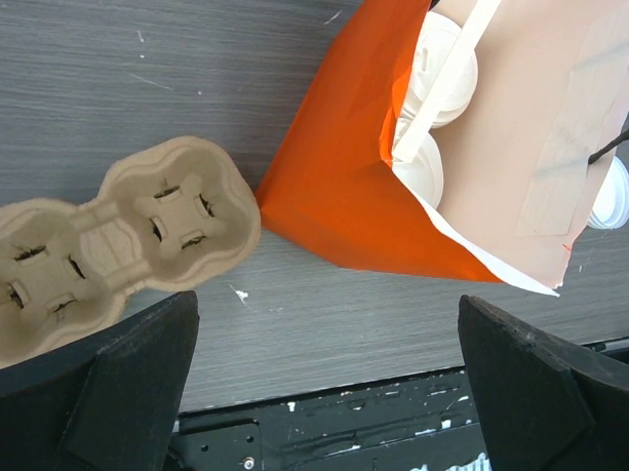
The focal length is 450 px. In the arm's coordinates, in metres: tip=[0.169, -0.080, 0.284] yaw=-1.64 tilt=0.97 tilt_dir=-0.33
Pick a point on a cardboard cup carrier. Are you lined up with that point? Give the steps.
Cardboard cup carrier: pixel (84, 246)
Spot straight below the gripper: (225, 283)
Gap right in the picture ≈ -0.105 m
Gap up in the picture ≈ 0.028 m
Picture right, in the arm's axes = (cos(yaw), sin(yaw)) = (cos(-1.64), sin(-1.64)) = (-0.069, -0.998)
Picture up, in the arm's axes = (-sin(yaw), cos(yaw)) = (0.998, -0.069)
Move = gap right × picture right + gap up × picture up = -0.105 × (-0.069, -0.998) + 0.028 × (0.998, -0.069) = (0.035, 0.103) m
Target = tip + move = (0.169, -0.080) + (0.035, 0.103) = (0.204, 0.023) m
Distance to move = √(0.035² + 0.103²) = 0.109 m
Lined up (within 0.02 m)? 0.109 ≥ 0.02, so no
